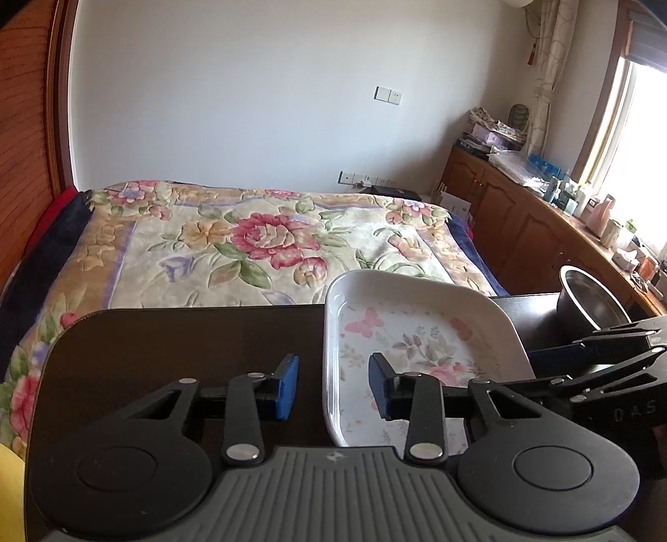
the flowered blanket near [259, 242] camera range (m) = 0.873
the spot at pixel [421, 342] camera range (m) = 0.201
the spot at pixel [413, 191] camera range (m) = 2.122
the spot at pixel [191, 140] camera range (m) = 1.525
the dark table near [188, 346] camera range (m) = 0.162
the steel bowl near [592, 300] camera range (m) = 0.275
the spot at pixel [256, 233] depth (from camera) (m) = 0.901
